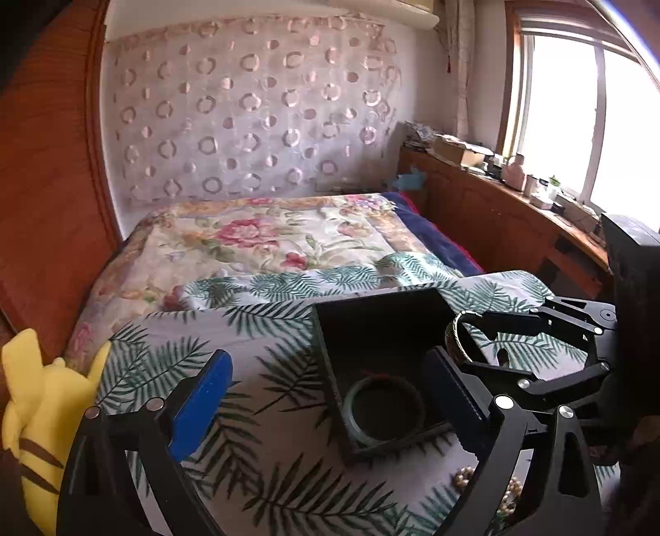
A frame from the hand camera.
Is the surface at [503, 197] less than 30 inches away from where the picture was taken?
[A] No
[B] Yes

[A] No

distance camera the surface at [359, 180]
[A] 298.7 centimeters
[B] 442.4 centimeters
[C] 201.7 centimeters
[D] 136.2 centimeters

[C] 201.7 centimeters

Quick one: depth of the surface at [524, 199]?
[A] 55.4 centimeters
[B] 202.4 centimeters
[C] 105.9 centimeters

[C] 105.9 centimeters

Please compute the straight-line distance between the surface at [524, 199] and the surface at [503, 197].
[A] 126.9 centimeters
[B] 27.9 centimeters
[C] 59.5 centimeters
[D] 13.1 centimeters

[D] 13.1 centimeters

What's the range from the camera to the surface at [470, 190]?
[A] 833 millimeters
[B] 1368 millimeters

[B] 1368 millimeters

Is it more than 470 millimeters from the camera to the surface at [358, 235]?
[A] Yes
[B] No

[A] Yes

